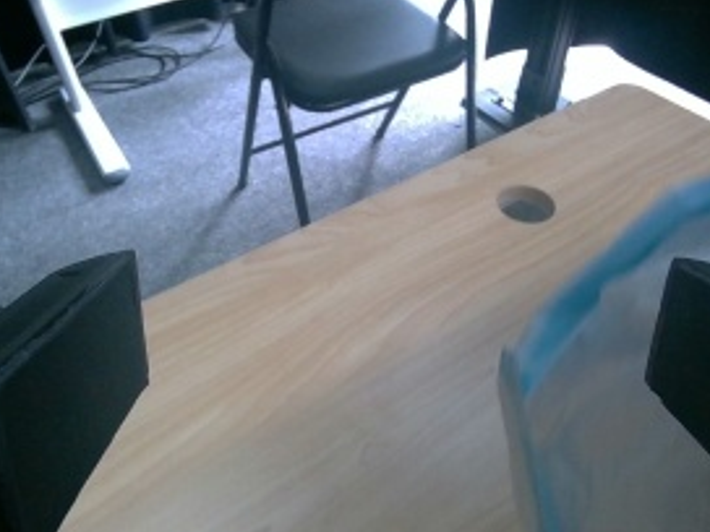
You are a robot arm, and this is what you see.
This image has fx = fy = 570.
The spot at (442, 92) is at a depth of 171 centimeters.
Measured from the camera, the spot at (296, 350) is 40 centimeters away.
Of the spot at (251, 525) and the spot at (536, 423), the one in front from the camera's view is the spot at (536, 423).
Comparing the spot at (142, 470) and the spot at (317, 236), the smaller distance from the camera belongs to the spot at (142, 470).
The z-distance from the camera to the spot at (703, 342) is 8 centimeters.
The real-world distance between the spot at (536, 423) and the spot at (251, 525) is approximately 21 centimeters.
